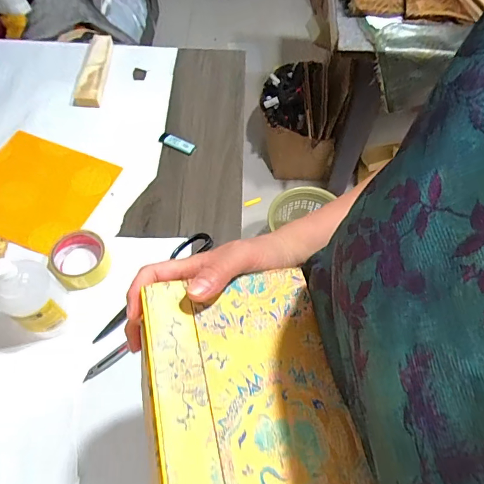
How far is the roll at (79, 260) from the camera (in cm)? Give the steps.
Edge pixels: (47, 261), (111, 261)
Physical size: about 10.3 cm
Size in pixels = 111 - 47 = 64 px
Focal length: about 400 px
Depth = focal length * physical size / size in pixels = 400 * 10.3 / 64 = 64.4 cm
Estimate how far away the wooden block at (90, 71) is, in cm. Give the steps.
Edge pixels: (102, 35), (84, 107)
Physical size: about 16.9 cm
Size in pixels = sqrt((102 - 84)^2 + (107 - 35)^2) = 74 px
Depth = focal length * physical size / size in pixels = 400 * 16.9 / 74 = 91.4 cm
